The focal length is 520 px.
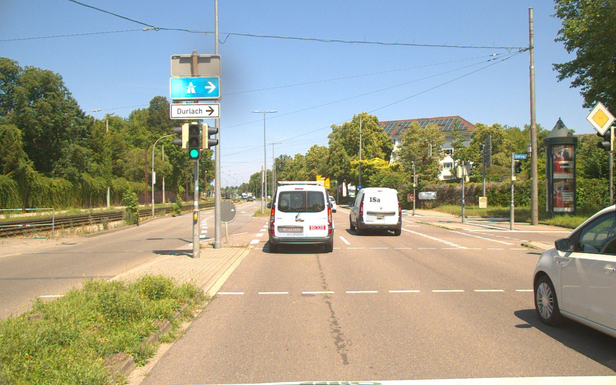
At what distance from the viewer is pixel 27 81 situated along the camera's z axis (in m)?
51.4

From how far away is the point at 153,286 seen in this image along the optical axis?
259 inches

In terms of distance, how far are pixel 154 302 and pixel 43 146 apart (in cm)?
5449

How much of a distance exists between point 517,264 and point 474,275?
78.9 inches

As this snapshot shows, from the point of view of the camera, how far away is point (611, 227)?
5250 millimetres

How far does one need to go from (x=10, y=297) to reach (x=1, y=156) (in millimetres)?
38269

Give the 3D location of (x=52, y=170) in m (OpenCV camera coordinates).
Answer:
(-26.74, -1.83, 53.17)

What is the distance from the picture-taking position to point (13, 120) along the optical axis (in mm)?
50402

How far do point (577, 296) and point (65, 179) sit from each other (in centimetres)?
5535

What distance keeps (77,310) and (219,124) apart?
31.2 feet

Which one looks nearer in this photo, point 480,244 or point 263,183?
point 480,244

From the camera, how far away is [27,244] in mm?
16808

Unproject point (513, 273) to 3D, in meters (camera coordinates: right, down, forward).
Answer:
(3.95, 1.58, 10.24)

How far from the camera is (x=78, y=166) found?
55.8 m

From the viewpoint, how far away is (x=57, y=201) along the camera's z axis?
49479 millimetres

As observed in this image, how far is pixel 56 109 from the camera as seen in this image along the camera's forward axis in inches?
2063

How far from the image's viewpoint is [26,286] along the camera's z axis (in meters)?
9.16

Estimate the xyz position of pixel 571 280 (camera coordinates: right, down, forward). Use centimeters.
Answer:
(284, 96, 570)

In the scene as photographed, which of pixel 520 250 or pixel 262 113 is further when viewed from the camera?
pixel 262 113

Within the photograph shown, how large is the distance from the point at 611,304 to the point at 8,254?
47.7 ft

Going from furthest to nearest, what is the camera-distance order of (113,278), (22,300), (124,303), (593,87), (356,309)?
(593,87)
(113,278)
(22,300)
(356,309)
(124,303)

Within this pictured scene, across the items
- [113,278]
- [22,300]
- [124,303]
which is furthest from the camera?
[113,278]

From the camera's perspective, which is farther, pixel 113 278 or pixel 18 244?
pixel 18 244
